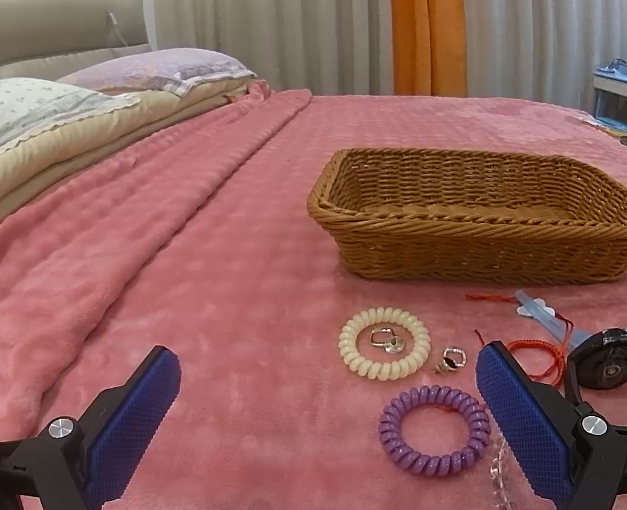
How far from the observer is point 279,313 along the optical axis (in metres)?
0.248

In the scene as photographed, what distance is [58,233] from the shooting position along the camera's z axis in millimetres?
346

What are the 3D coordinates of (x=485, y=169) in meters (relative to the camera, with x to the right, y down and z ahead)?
(0.182, -0.091, 0.358)

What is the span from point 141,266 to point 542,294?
0.328 metres

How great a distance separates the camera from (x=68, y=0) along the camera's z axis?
0.902 meters

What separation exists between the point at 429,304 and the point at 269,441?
5.52 inches

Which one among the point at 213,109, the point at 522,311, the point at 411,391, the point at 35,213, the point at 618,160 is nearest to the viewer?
the point at 411,391

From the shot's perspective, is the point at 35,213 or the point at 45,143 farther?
the point at 45,143

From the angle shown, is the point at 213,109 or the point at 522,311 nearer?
the point at 522,311

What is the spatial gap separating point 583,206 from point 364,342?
28.9cm

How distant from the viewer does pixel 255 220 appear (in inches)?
14.89

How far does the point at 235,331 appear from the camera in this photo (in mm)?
234

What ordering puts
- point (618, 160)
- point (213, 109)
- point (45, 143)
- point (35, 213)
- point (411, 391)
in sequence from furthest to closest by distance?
point (213, 109) > point (618, 160) > point (45, 143) > point (35, 213) > point (411, 391)

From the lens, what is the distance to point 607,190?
27.5 centimetres

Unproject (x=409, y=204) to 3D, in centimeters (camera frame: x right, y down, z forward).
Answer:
(10.0, -5.3, 37.8)

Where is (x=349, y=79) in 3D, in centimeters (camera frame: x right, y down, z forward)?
(18.9, -95.6, 186.9)

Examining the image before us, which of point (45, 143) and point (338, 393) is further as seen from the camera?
point (45, 143)

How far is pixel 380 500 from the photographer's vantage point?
0.130 m

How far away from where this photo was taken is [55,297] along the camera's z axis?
247 millimetres

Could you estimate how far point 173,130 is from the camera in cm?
70.9

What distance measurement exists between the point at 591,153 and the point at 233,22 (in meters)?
1.930

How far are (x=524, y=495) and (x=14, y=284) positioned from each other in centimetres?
40.7

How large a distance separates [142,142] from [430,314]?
59.3 cm
